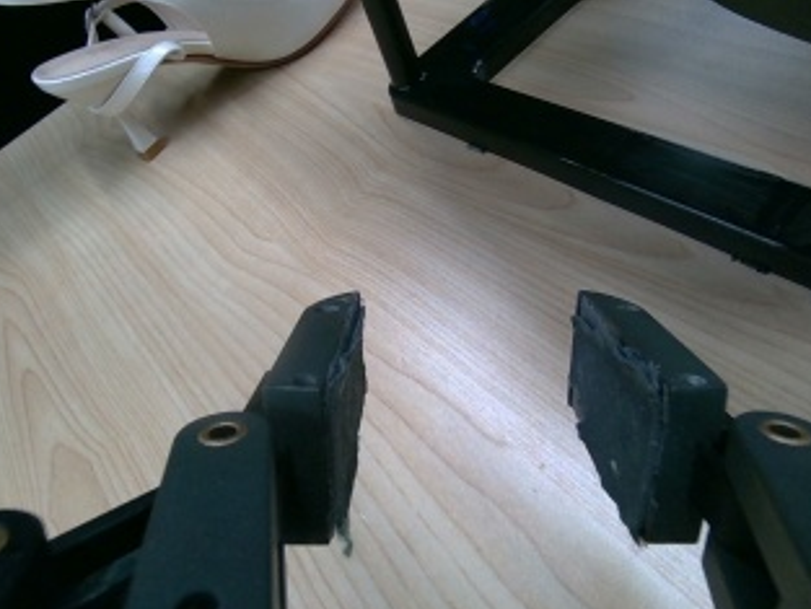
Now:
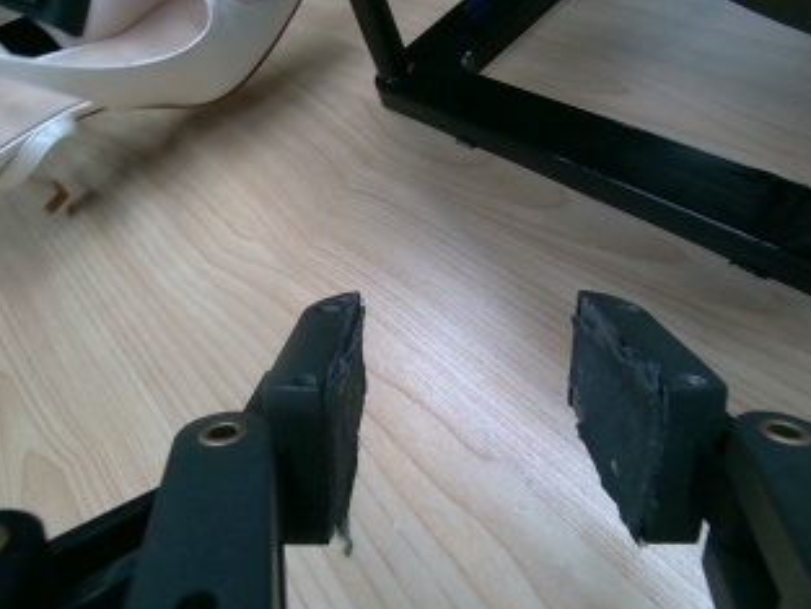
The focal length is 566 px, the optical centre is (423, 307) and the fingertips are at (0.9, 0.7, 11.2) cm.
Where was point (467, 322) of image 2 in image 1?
[481, 317]
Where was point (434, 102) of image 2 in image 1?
[445, 109]
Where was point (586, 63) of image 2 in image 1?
[592, 71]
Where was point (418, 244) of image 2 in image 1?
[432, 244]
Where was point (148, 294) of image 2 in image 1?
[170, 293]
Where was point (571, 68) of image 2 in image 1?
[577, 76]
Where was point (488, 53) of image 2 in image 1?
[497, 62]
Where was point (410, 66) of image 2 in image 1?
[423, 74]
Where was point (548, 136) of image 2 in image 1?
[556, 140]
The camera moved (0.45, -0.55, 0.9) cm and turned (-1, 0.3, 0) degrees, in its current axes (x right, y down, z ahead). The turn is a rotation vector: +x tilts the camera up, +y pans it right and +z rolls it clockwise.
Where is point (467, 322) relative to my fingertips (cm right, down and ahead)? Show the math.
Same point in image 1: (481, 317)
Lens distortion: small
With the camera's turn undone = (481, 317) rotated by (1, -0.3, 0) degrees = (478, 307)
Parallax in y = 307 - 322 = -15 px
Pixels from centre = 307 - 307 = 0 px
Depth = (focal length × move down - pixels from centre × move ahead) / parallax = (566 × (-0.55) - 0 × 0.9) / (-15) = (-311.3 - 0) / (-15) = -311.3 / (-15) = 20.8 cm
Right of the camera = (x - centre x) × depth / focal length = (467 - 423) × 20.8 / 566 = 1.6 cm
Down from the camera = (y - centre y) × depth / focal length = (322 - 307) × 20.8 / 566 = 0.6 cm
Offset = (right, down, depth) - fingertips = (1.6, 0.6, 20.8) - (0.9, 0.7, 11.2) = (0.7, -0.1, 9.6) cm
Is that point where the fingertips would close? no
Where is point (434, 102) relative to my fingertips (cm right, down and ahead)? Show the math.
Same point in image 1: (445, 109)
Lens distortion: small
With the camera's turn undone = (445, 109) rotated by (1, -0.3, 0) degrees = (442, 98)
Parallax in x = 442 - 434 = 8 px, too small to triangulate
Estimated depth ≈ 25.8 cm
Right of the camera = (x - centre x) × depth / focal length = (434 - 423) × 25.8 / 566 = 0.5 cm
Down from the camera = (y - centre y) × depth / focal length = (102 - 307) × 25.8 / 566 = -9.3 cm
Offset = (right, down, depth) - fingertips = (0.5, -9.3, 25.8) - (0.9, 0.7, 11.2) = (-0.4, -10.0, 14.6) cm
Is that point where the fingertips would close? no
